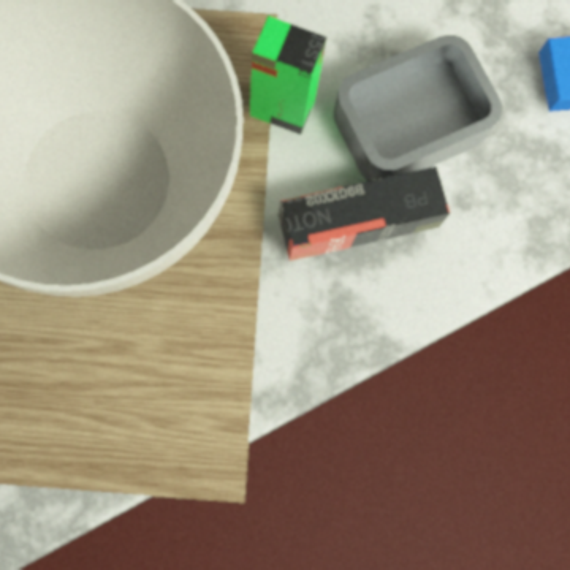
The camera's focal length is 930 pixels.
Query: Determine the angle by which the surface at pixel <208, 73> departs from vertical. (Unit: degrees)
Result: About 15°
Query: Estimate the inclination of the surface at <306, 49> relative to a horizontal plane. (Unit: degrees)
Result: About 0°
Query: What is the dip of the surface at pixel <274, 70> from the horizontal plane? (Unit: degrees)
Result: About 90°
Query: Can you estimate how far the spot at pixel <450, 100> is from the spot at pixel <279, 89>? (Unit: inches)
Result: About 4 in
